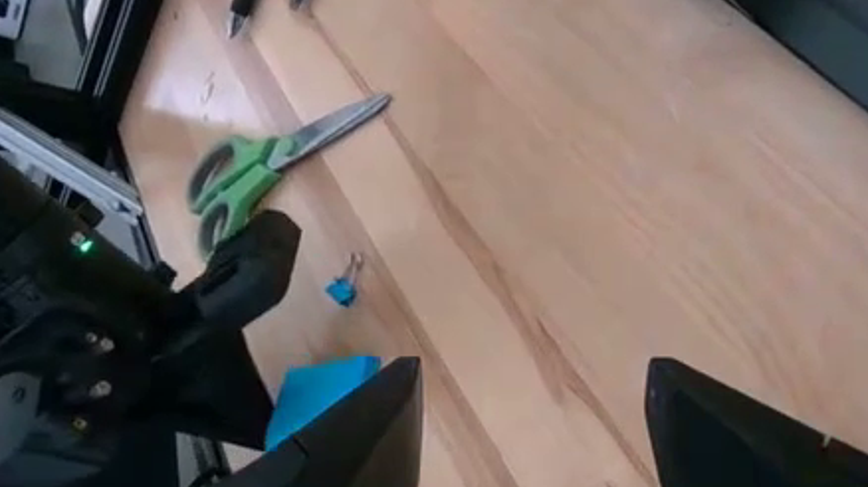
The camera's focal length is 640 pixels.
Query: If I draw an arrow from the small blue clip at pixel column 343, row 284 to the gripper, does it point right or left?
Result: Right
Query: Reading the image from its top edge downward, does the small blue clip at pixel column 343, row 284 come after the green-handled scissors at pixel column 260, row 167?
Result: Yes
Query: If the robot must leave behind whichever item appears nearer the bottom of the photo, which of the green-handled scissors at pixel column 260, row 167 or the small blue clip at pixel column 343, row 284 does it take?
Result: The green-handled scissors
